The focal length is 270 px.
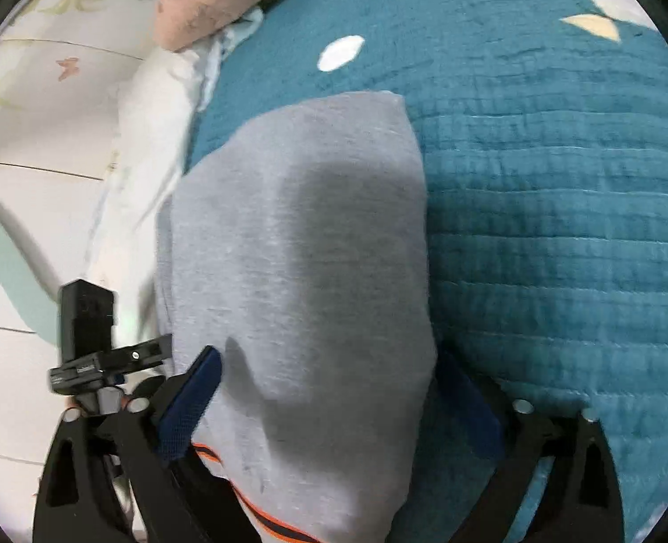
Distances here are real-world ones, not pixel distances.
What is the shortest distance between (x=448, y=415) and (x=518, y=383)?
3.3cm

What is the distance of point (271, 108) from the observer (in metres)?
0.207

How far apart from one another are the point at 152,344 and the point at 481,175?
250 millimetres

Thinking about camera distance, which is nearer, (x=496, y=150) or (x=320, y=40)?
(x=496, y=150)

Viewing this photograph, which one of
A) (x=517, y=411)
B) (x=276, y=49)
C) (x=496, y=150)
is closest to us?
(x=517, y=411)

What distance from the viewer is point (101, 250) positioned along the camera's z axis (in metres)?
0.423

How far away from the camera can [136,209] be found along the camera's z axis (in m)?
0.329

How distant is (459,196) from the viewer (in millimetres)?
100

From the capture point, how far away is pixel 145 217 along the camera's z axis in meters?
0.324

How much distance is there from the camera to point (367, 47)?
142 millimetres

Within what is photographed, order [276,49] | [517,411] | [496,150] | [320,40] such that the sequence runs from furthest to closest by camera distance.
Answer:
[276,49]
[320,40]
[496,150]
[517,411]

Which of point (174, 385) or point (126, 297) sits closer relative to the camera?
point (174, 385)

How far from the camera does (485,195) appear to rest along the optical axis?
9.3 centimetres

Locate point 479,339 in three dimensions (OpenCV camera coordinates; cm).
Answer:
(5.4, 2.5, 8.9)

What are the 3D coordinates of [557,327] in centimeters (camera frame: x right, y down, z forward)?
(7.8, 1.9, 7.1)

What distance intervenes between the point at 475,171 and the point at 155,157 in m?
0.414

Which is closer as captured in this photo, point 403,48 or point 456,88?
point 456,88

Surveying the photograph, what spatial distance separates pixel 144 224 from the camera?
32.4cm

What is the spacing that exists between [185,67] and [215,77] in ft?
0.219

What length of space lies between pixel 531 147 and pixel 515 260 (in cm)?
4.6

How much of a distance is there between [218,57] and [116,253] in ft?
1.205

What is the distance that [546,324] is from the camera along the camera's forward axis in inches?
2.90

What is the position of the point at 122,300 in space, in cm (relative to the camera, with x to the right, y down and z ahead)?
(-33.8, 4.6, 34.3)
